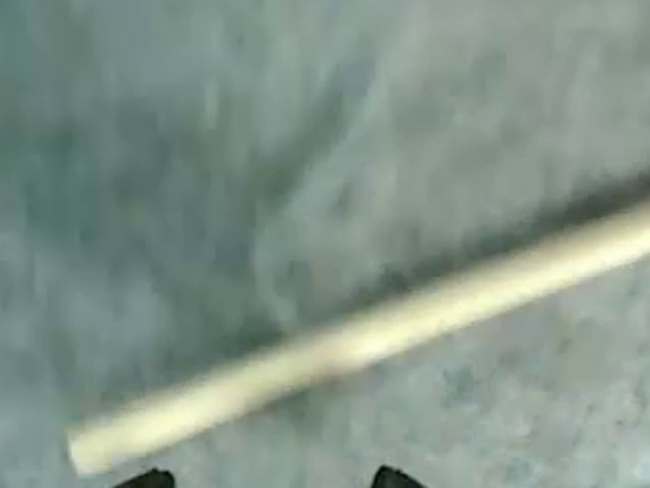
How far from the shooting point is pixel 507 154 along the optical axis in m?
0.12

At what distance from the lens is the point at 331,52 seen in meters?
0.12

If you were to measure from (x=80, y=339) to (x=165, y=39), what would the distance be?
0.04 m

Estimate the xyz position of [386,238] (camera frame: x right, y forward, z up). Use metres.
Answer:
(0.008, 0.127, 0.001)

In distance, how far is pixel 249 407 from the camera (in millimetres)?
135

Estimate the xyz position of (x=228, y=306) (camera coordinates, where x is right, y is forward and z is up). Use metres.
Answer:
(-0.013, 0.129, -0.009)

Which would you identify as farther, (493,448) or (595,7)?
(493,448)

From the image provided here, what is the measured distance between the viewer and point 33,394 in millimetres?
131

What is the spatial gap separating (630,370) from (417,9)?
63 millimetres

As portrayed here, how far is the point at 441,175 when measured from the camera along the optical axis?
0.12 metres

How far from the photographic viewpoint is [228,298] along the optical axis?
12.8cm

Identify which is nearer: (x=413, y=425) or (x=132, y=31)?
(x=132, y=31)

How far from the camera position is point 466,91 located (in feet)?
0.40

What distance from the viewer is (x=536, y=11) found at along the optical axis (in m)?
0.12

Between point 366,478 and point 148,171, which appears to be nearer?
point 148,171

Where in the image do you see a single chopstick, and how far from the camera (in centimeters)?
(478,296), 13.2 centimeters

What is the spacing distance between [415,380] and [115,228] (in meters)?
0.05

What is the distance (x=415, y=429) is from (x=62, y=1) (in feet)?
0.26
